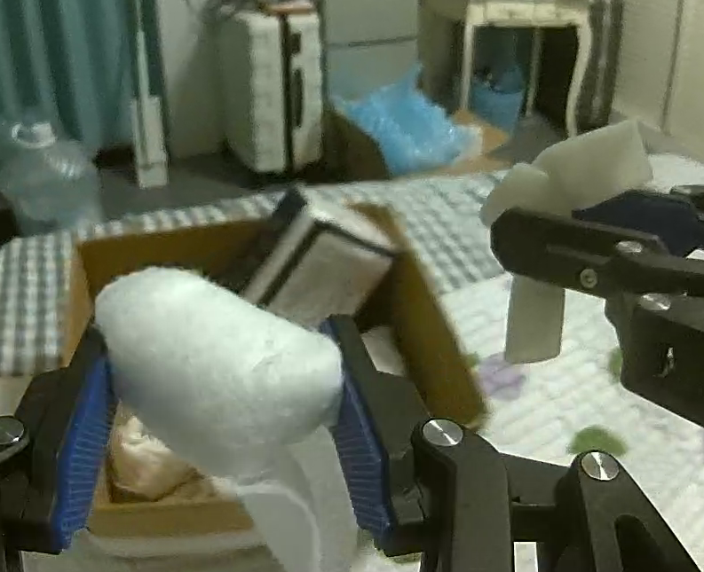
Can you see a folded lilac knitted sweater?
Nope
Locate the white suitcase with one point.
(280, 82)
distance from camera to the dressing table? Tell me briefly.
Roughly 1961 mm from the viewpoint.
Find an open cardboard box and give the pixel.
(434, 340)
